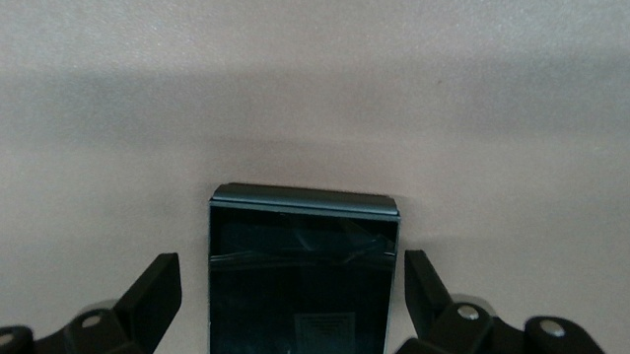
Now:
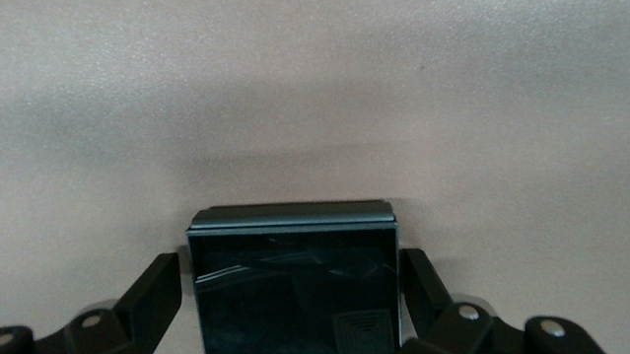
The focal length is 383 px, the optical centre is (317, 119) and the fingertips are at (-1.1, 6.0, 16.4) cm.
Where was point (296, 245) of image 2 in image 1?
[308, 228]
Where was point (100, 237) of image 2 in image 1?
[123, 198]
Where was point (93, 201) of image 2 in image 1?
[121, 163]
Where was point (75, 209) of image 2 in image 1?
[104, 169]
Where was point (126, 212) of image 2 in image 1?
[151, 177]
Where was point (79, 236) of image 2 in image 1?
[103, 194]
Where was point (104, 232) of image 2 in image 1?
[127, 194]
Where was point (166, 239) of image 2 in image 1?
[184, 207]
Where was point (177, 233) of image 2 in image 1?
[195, 203]
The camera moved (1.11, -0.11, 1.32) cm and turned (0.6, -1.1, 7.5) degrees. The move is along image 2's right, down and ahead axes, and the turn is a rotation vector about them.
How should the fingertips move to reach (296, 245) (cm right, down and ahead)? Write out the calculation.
In image 1: (308, 228)
Lens distortion: small
Without the rotation = (308, 228) rotated by (-0.6, 1.1, -7.5) degrees = (330, 232)
Shift in x = 330 − 296 = 34 px
Pixels from centre = 330 − 317 = 13 px
Depth = (focal length × move right − pixels from centre × move ahead) / shift = (383 × 1.11 − 13 × 1.32) / 34 = (425.13 − 17.16) / 34 = 407.97 / 34 = 12.0 cm
Right of the camera = (x − centre x) × depth / focal length = (296 − 317) × 12.0 / 383 = -0.7 cm
Down from the camera = (y − centre y) × depth / focal length = (245 − 119) × 12.0 / 383 = 3.9 cm
From the fingertips = (right, down, depth) − fingertips = (-0.7, 3.9, 12.0) − (-1.1, 6.0, 16.4) = (0.4, -2.1, -4.4) cm
Would closing now pinch that exact spot? no
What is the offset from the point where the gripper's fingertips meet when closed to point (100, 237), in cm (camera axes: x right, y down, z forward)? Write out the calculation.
In image 1: (123, 198)
Lens distortion: small
Without the rotation = (123, 198) rotated by (-0.6, 1.1, -7.5) degrees = (144, 225)
Shift in x = 144 − 100 = 44 px
Pixels from centre = 144 − 317 = -173 px
Depth = (focal length × move right − pixels from centre × move ahead) / shift = (383 × 1.11 − (-173) × 1.32) / 44 = (425.13 − (-228.36)) / 44 = 653.49 / 44 = 14.9 cm
Right of the camera = (x − centre x) × depth / focal length = (100 − 317) × 14.9 / 383 = -8.4 cm
Down from the camera = (y − centre y) × depth / focal length = (237 − 119) × 14.9 / 383 = 4.6 cm
From the fingertips = (right, down, depth) − fingertips = (-8.4, 4.6, 14.9) − (-1.1, 6.0, 16.4) = (-7.3, -1.4, -1.5) cm
Would closing now pinch that exact spot? no
